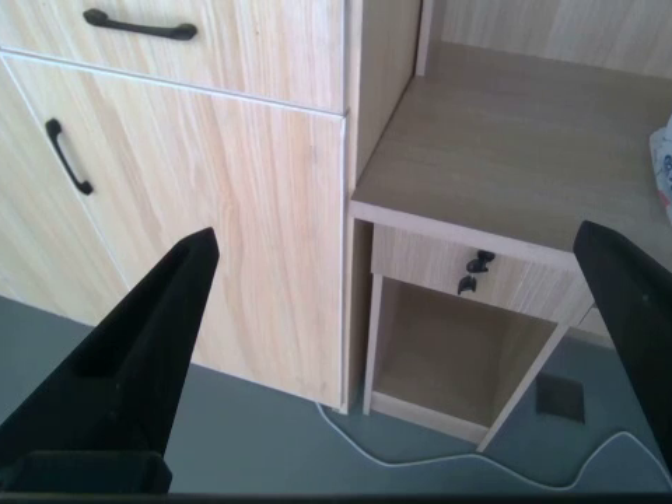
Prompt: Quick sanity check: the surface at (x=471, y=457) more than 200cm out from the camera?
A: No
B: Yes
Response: A

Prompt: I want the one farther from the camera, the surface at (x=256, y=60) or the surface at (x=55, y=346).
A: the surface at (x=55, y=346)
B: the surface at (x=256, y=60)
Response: A

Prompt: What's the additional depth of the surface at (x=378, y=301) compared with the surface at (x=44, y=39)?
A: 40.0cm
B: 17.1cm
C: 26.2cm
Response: B

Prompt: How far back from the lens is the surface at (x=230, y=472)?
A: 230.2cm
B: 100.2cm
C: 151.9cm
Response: B

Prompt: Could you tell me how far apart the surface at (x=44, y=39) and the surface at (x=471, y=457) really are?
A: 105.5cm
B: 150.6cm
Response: A

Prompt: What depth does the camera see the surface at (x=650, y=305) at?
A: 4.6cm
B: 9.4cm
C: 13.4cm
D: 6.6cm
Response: B

